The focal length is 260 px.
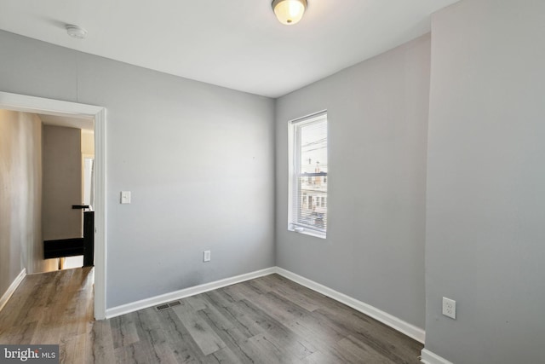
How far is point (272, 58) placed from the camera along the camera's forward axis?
2520 mm

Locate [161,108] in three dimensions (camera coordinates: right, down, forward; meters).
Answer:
(-1.22, -0.80, 2.83)

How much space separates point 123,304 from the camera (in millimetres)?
2613

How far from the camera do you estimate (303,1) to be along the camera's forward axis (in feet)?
5.48

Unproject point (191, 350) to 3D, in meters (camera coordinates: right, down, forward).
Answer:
(-0.64, 1.33, 2.04)

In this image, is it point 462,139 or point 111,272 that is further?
point 111,272

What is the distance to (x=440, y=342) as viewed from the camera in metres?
1.83

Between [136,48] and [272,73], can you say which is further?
[272,73]

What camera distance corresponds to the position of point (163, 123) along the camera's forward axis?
2850 mm

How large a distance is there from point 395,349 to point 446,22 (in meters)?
2.44

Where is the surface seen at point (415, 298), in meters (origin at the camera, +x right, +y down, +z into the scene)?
(1.21, 0.98, 2.18)

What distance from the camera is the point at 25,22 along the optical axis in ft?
6.42

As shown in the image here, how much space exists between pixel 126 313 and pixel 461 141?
3284 millimetres

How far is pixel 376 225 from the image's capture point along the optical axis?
2.48 m

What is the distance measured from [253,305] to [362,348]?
1.17 m

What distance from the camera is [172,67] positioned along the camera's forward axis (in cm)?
272

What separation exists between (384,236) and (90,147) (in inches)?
280

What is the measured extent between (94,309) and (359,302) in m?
2.67

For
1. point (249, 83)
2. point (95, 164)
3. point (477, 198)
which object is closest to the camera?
point (477, 198)

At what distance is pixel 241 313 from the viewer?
103 inches

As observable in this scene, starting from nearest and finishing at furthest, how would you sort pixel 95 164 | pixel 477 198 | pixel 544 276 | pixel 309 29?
pixel 544 276
pixel 477 198
pixel 309 29
pixel 95 164

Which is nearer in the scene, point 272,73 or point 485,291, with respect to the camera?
point 485,291

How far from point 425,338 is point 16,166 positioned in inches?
197
